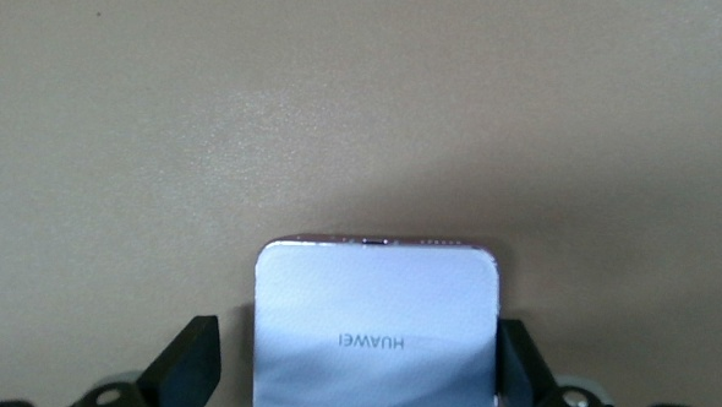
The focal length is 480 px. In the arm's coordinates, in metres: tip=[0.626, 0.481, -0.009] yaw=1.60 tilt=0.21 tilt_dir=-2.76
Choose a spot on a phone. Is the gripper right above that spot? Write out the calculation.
Phone: pixel (376, 348)
Going straight down, the gripper lands at: (363, 331)
Error right in the image ≈ 0.007 m
Error up in the image ≈ 0.001 m
Image right, in the arm's axes = (cos(yaw), sin(yaw)) = (cos(1.60), sin(1.60)) = (-0.029, 1.000)
Image up, in the arm's axes = (-sin(yaw), cos(yaw)) = (-1.000, -0.029)
Move = error right * image right + error up * image up = 0.007 * (-0.029, 1.000) + 0.001 * (-1.000, -0.029) = (-0.001, 0.007) m
Goal = tip + move = (0.626, 0.481) + (-0.001, 0.007) = (0.625, 0.488) m
Distance to move = sqrt((-0.001)^2 + 0.007^2) = 0.007 m
Lined up (within 0.02 m)? 0.007 < 0.02, so yes
